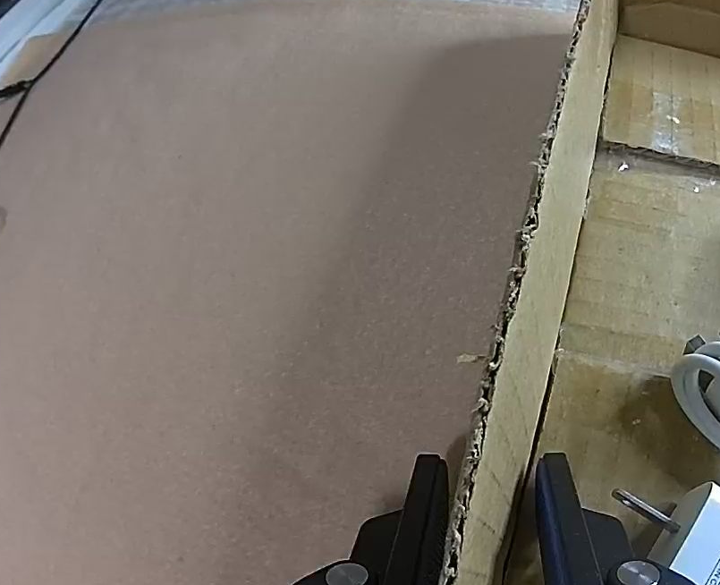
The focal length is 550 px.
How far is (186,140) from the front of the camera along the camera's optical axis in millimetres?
228

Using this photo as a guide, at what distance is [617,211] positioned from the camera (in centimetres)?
15.8

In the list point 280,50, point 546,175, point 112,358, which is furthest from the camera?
point 280,50

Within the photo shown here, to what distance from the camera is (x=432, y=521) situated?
90mm

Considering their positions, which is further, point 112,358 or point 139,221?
point 139,221

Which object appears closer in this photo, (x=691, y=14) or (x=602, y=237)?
(x=602, y=237)

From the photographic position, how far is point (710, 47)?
0.616 feet

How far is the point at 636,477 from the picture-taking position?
0.377ft

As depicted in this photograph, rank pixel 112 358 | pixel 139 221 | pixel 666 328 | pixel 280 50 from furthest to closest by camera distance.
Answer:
pixel 280 50 > pixel 139 221 > pixel 112 358 > pixel 666 328

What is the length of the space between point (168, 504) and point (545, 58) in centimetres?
21.8

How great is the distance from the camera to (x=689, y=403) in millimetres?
113

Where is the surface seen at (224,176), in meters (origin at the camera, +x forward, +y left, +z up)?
(0.209, 0.054, 0.045)

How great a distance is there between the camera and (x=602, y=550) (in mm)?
78

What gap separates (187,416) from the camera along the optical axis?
6.28 inches

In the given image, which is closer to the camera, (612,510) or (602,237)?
(612,510)

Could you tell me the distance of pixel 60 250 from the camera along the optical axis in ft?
0.701

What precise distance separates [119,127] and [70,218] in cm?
5.6

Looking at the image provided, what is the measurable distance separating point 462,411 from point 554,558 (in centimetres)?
6.3

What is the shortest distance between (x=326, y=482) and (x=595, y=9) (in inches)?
6.04

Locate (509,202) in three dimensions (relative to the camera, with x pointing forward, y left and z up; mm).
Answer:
(173, -48, 30)

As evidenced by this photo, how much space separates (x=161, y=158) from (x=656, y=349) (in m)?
0.206

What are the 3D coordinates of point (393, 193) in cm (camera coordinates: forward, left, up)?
(18.5, -1.1, 3.3)

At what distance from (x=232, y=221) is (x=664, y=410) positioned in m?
0.154
